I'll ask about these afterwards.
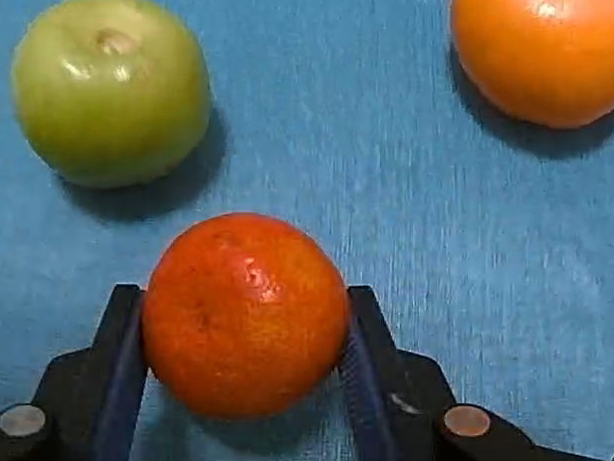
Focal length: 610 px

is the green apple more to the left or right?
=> left
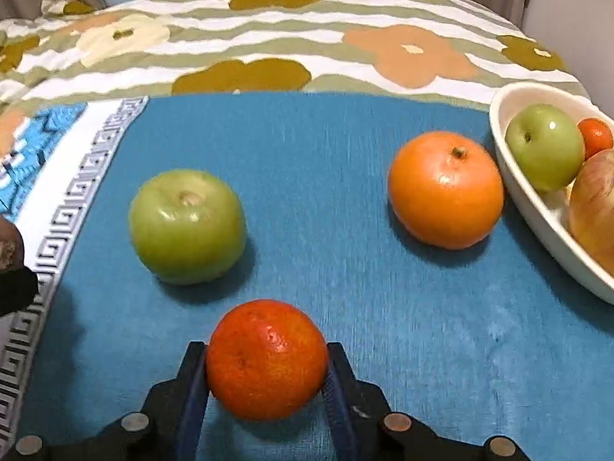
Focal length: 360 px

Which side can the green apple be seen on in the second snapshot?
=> left
